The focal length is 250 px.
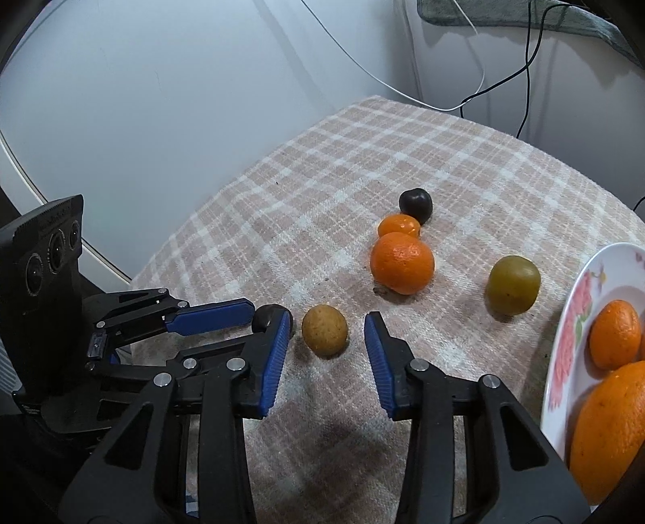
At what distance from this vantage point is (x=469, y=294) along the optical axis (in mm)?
129

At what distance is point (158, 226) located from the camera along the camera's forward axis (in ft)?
0.906

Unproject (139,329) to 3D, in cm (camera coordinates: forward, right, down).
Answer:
(12.2, -12.0, 4.8)

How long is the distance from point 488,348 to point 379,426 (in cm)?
7.2

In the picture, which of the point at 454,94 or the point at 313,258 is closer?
the point at 313,258

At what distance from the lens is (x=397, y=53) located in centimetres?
33.2

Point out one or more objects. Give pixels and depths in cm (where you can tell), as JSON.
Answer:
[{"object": "plate", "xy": [572, 322]}, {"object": "kiwi", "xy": [324, 330], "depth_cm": 12.4}]

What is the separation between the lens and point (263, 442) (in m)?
0.110

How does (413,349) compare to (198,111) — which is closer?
(413,349)

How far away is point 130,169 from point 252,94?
0.180 metres

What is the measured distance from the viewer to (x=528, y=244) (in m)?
0.128

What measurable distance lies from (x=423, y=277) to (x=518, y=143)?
8.07 inches

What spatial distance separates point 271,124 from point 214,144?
3.24 inches

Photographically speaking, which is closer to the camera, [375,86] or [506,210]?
[506,210]

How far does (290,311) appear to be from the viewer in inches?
6.14

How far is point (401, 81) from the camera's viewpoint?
0.376 m

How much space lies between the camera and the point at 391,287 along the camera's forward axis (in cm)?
13.6

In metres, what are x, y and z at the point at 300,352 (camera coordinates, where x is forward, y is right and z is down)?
(0.141, -0.015, 0.059)
